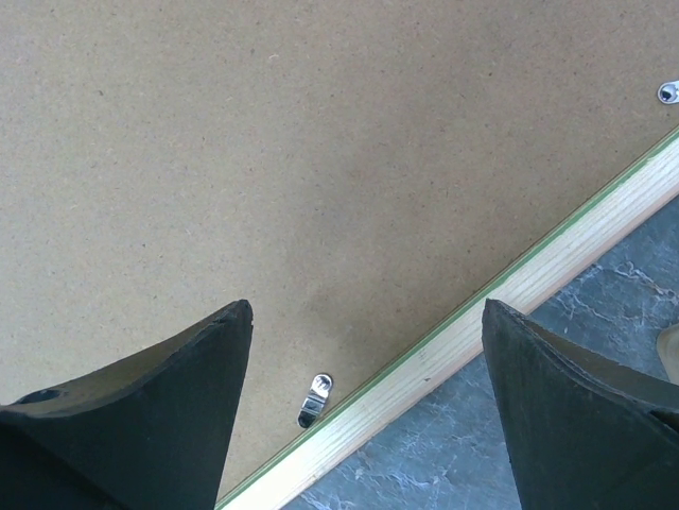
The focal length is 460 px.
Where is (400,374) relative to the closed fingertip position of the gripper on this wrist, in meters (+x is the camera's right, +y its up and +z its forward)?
(0.014, -0.026, 0.018)

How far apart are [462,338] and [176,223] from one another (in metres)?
0.124

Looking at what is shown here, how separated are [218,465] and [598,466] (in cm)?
9.0

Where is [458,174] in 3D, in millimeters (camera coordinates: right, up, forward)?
(45, 30, 170)

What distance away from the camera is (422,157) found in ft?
0.565

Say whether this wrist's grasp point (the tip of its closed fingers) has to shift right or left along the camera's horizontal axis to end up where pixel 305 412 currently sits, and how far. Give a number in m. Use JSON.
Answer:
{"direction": "left", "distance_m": 0.022}

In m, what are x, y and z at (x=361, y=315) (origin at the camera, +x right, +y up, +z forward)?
(0.009, -0.024, 0.181)

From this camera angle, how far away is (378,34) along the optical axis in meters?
0.172

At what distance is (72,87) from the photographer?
19.8 cm

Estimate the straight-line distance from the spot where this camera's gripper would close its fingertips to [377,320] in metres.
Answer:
0.033

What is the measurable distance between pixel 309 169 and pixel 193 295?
72 millimetres

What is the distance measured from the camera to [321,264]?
0.183 meters

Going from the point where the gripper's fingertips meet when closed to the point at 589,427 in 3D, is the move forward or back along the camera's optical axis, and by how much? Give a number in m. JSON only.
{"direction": "back", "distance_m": 0.075}

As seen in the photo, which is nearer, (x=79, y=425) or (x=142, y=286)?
(x=79, y=425)

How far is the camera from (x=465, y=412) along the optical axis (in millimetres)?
187

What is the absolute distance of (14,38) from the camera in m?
0.201

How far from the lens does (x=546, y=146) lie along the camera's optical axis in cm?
16.3

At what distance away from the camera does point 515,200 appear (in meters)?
0.166

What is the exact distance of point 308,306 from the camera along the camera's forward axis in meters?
0.186

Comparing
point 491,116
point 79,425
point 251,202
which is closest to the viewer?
point 79,425

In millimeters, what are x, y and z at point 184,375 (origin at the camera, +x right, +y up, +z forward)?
(-32, -25, 98)

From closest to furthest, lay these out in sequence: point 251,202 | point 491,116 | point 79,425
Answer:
point 79,425, point 491,116, point 251,202

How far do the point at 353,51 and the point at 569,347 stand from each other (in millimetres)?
133

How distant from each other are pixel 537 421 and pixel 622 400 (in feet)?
0.109

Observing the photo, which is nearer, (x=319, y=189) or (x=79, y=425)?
(x=79, y=425)
